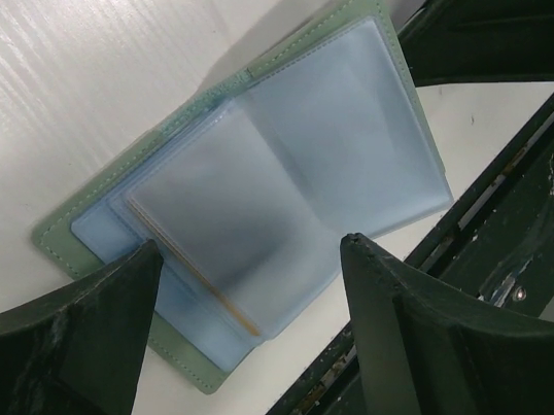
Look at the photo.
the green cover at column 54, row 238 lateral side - Left.
